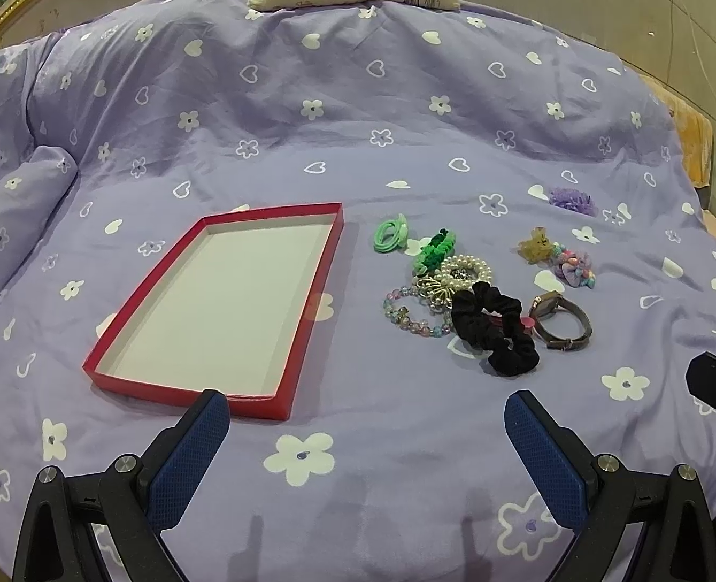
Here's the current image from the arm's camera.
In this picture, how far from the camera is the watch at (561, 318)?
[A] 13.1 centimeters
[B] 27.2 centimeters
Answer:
B
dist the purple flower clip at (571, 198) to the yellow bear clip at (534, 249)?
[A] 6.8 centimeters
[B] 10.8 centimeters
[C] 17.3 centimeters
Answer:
C
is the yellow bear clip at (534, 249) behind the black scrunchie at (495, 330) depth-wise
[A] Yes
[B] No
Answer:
A
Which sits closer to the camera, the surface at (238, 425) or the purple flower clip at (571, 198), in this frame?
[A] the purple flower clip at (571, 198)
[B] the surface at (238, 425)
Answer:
B
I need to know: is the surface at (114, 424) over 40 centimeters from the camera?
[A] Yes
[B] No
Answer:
B
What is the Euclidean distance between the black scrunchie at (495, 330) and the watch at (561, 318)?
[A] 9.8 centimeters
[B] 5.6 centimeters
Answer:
A
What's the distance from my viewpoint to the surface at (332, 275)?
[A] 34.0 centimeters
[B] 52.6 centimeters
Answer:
A
